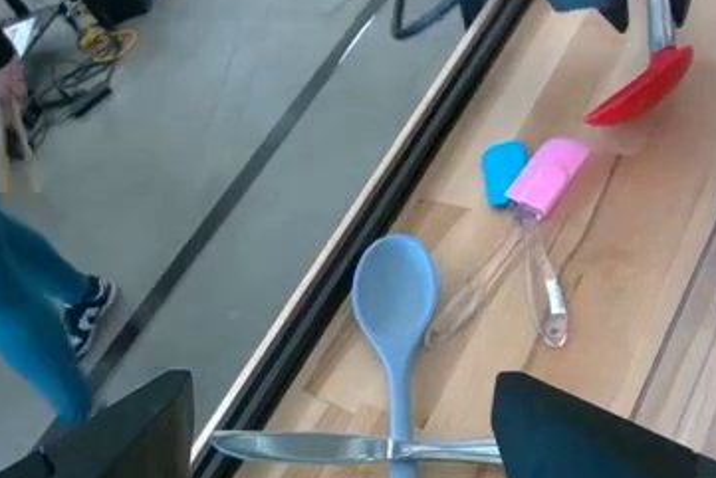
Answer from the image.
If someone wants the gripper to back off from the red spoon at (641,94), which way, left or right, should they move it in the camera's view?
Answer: left
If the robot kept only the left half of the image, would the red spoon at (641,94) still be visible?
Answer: no
